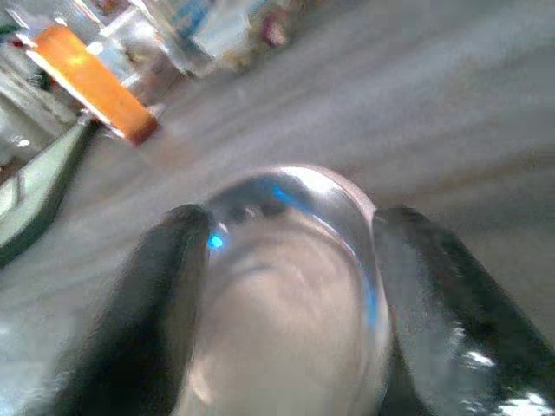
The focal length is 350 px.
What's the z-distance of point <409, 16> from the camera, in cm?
Measured from the camera, point <409, 16> is 25.3 centimetres away.
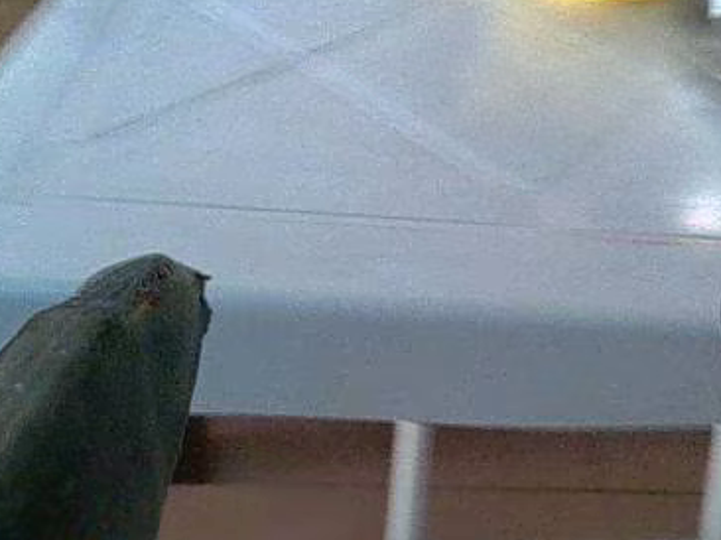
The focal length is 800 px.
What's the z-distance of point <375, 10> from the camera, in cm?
Measured from the camera, point <375, 10> is 30.6 centimetres away.
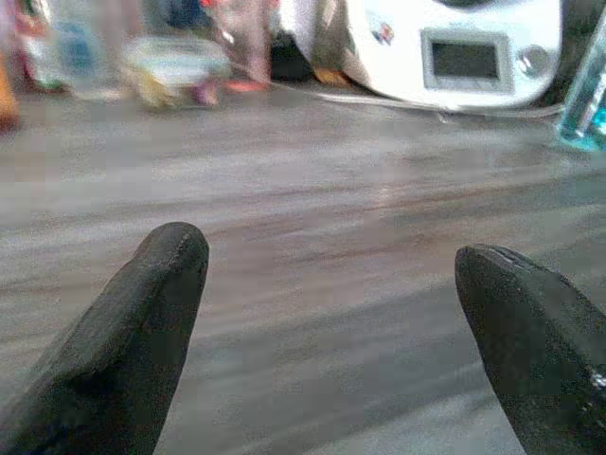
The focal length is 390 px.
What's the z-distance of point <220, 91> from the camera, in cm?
Measured from the camera, point <220, 91> is 44.6 centimetres away.
